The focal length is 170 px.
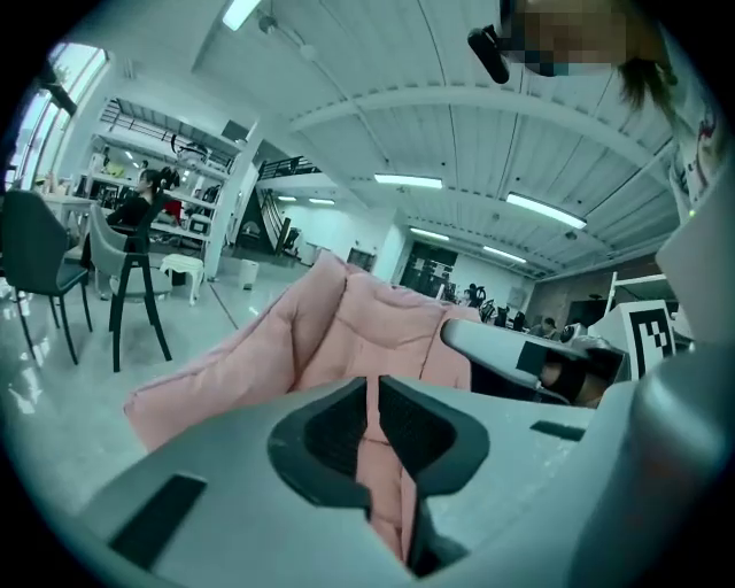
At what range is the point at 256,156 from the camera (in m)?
4.815

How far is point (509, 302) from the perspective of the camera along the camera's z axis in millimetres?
4404

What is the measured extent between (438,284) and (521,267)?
2778mm

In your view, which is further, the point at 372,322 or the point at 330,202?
the point at 330,202

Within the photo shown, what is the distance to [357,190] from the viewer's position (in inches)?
162.94

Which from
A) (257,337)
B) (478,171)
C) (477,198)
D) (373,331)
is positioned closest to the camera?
(257,337)

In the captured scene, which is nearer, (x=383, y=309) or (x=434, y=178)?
(x=383, y=309)

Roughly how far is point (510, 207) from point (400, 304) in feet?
11.370

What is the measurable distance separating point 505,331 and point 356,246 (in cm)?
479.4

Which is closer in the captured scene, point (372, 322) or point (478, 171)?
point (372, 322)

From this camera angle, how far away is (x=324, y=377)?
0.471 m

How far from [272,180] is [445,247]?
5.993m

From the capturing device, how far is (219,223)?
6.615 feet

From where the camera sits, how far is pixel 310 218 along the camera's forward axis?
16.791 feet

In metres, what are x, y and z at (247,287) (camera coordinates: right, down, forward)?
(-1.761, -0.075, 2.241)

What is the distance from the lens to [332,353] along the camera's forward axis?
0.511 meters

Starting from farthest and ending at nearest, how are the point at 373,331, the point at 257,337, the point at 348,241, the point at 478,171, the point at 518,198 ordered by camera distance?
the point at 348,241
the point at 478,171
the point at 518,198
the point at 373,331
the point at 257,337

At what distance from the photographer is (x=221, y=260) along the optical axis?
7.990ft

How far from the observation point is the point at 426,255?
4.869 m

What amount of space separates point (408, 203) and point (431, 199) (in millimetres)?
784

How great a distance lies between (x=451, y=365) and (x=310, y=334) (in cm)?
42.0

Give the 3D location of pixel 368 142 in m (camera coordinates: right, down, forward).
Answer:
(-0.003, -2.499, 2.365)

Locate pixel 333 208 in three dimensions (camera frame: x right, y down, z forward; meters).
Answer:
(-1.045, -2.555, 4.894)
